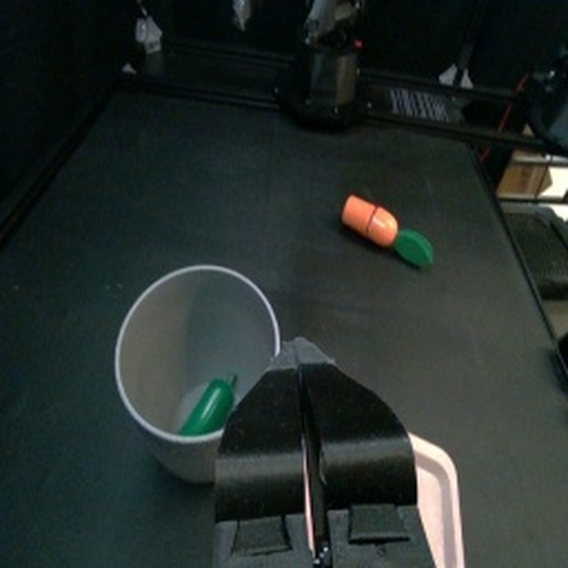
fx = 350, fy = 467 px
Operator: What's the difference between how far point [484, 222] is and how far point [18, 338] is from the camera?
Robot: around 7.2in
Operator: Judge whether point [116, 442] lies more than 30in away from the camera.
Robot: no
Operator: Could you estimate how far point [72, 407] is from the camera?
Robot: around 14.8in
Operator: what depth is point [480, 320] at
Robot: around 19.0in
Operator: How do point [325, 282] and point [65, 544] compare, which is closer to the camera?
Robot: point [65, 544]
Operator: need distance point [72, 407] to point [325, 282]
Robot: around 13.2in
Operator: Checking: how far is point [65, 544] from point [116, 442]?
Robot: around 2.9in
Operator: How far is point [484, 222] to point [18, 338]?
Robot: around 28.1in
